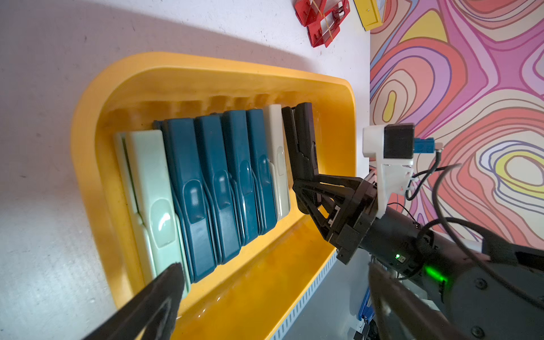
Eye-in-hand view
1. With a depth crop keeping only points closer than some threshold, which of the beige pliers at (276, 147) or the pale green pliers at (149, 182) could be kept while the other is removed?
the pale green pliers
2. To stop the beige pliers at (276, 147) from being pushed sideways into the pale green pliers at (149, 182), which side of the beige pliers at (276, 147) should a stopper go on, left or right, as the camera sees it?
left
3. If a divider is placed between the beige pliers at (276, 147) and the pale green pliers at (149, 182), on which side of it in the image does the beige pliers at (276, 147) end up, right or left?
right
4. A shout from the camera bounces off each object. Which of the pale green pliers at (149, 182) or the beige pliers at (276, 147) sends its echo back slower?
the beige pliers
